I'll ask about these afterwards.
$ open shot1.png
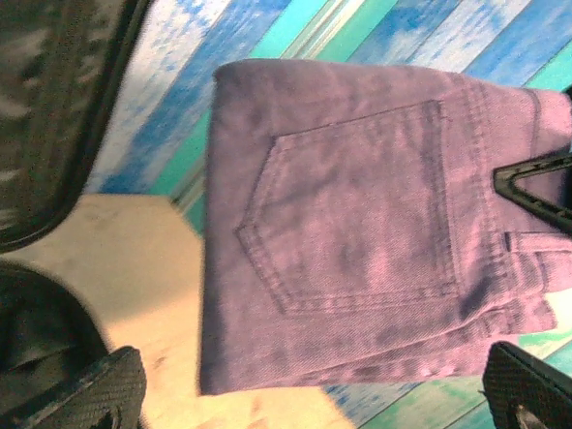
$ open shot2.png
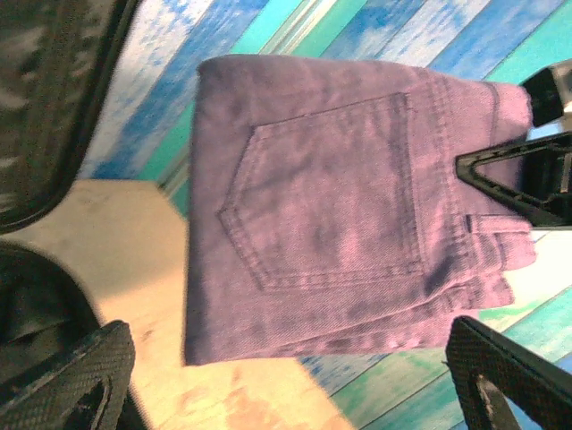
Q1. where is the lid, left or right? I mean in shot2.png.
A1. left

